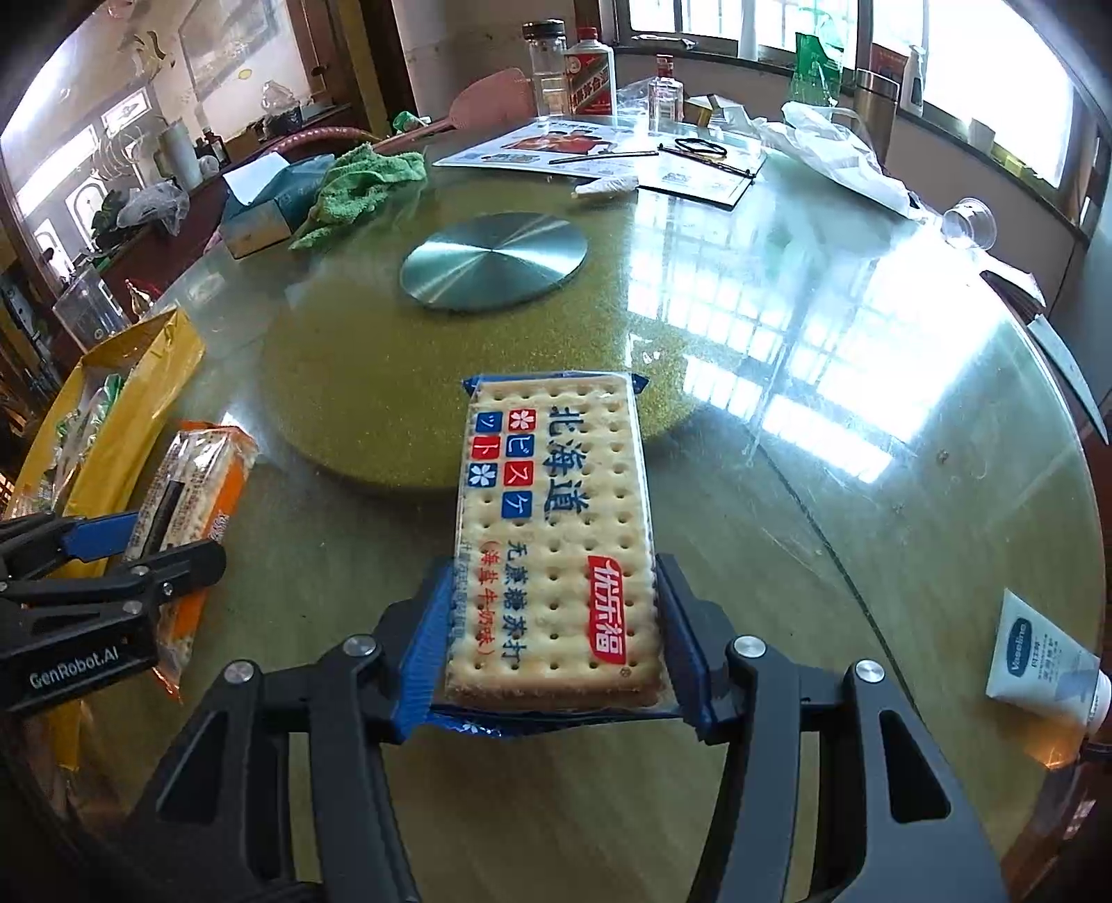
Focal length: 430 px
teleop here, will the blue-edged cracker pack at (553, 528) fit between the pads at 2 cm open?
No.
Where along the depth axis is the green turntable at (487, 348), counting from the camera?
Around 20.1 cm.
The round metal disc at (494, 268) or the blue-edged cracker pack at (553, 528), farther from camera?
The round metal disc.
